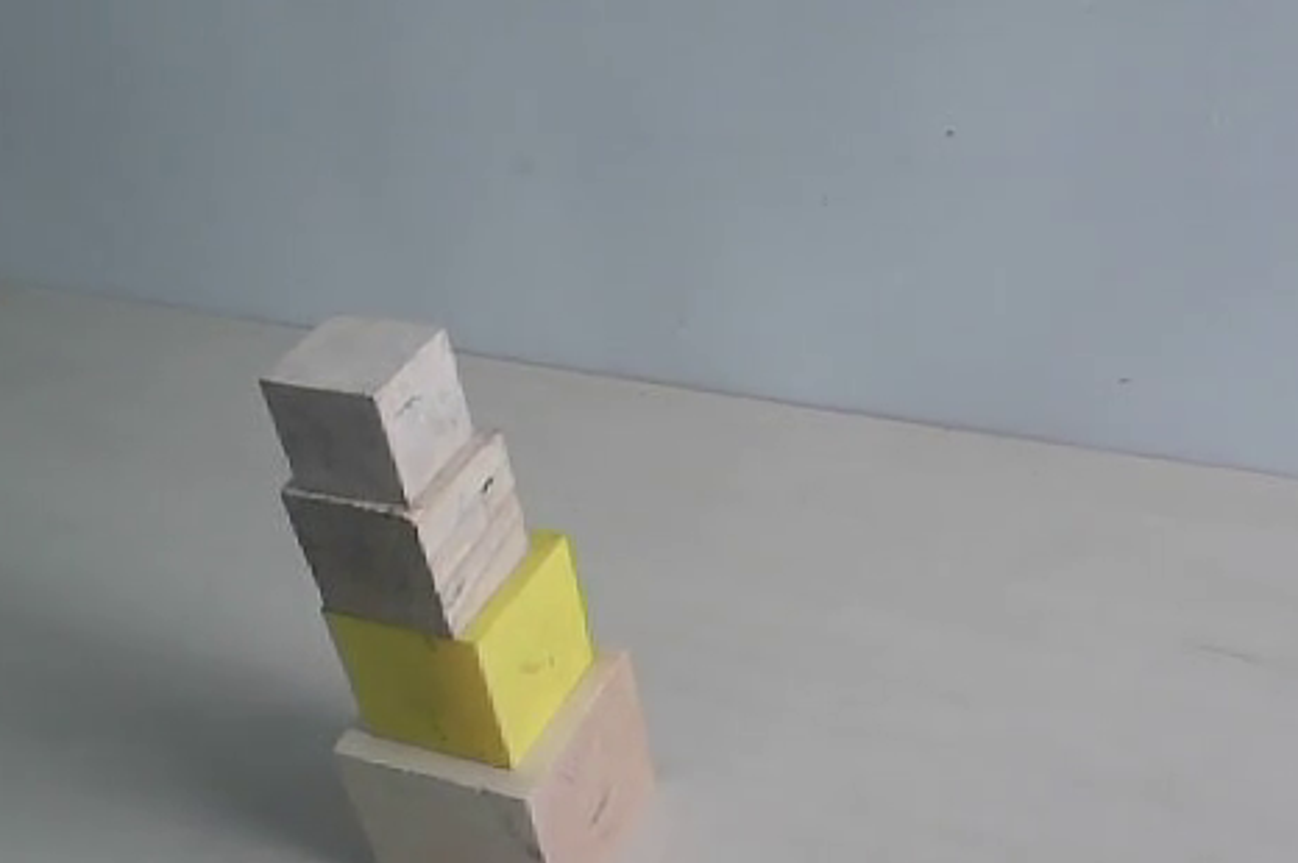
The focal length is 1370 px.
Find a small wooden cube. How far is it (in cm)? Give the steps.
Position in the image: (421, 569)
Endpoints: (312, 575), (522, 520)
Size in pixels = √((522 - 312)² + (575 - 520)²) = 217 px
Physical size ≈ 6.8 cm
Depth = focal length × physical size / size in pixels = 1370 × 6.8 / 217 = 42.9 cm
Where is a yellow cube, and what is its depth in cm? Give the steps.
Position in the image: (477, 694)
Endpoints: (359, 712), (586, 626)
Size in pixels = √((586 - 359)² + (712 - 626)²) = 243 px
Physical size ≈ 8.4 cm
Depth = focal length × physical size / size in pixels = 1370 × 8.4 / 243 = 47.4 cm
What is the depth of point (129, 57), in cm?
78.4
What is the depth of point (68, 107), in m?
0.826
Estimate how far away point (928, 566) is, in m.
0.667
